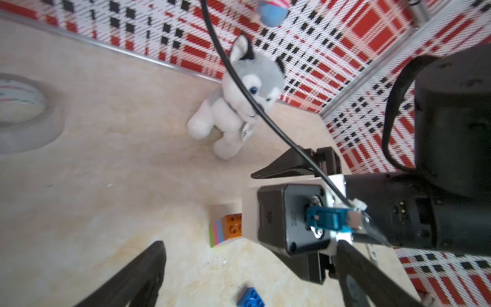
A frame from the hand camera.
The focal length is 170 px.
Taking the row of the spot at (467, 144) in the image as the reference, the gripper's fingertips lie below it.
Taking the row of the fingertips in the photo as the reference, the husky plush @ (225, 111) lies above it.
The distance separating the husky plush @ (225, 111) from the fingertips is 28 centimetres.
